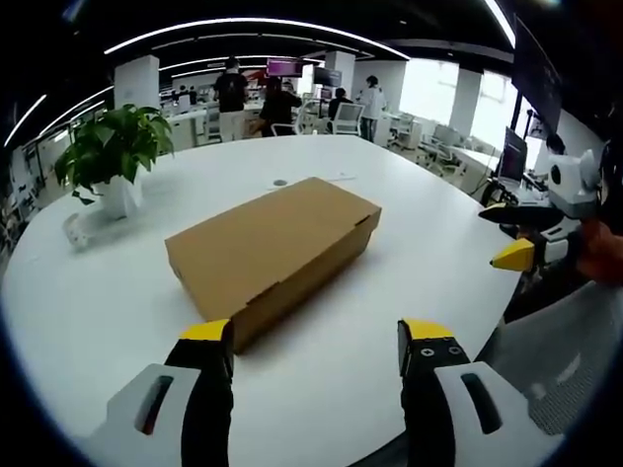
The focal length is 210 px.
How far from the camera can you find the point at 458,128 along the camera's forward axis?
355.1cm

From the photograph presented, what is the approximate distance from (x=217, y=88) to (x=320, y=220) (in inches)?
110.12

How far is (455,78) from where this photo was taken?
301.5 cm

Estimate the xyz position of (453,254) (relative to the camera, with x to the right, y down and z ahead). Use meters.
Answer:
(0.312, 0.047, 0.382)

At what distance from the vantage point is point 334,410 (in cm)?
16.8

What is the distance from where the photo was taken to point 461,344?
22.1 cm

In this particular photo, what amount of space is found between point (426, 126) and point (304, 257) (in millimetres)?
5353

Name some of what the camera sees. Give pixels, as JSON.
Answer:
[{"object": "white round table", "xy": [113, 322]}, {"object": "small round insert", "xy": [280, 183]}, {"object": "leafy green plant", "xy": [111, 144]}, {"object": "white pot", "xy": [120, 198]}]

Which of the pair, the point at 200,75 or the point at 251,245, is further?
the point at 200,75

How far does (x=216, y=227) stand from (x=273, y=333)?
156 mm

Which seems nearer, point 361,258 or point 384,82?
point 361,258

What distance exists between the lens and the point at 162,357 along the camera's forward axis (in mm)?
183

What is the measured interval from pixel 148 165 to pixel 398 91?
249.36 inches

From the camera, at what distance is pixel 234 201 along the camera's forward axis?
0.480 meters

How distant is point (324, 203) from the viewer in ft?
1.058

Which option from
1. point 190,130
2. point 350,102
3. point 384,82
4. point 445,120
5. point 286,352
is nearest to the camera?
point 286,352

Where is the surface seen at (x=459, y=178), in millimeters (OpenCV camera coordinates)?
(1879, -703, 2105)

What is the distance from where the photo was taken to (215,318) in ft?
0.528
